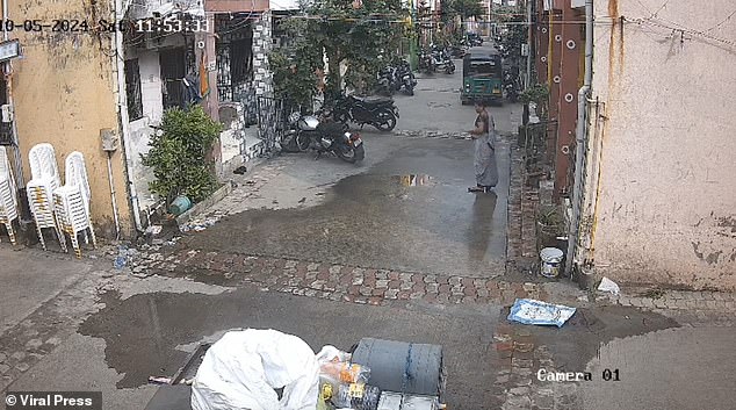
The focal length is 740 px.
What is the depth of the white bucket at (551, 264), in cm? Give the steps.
Endpoints: (551, 247), (552, 278)
Real span ~ 34.8 cm
Span in pixels = sqrt((552 - 551)**2 + (278 - 247)**2) = 31 px
Distance from the camera = focal length * real span / span in pixels = 740 * 34.8 / 31 = 830.7 cm
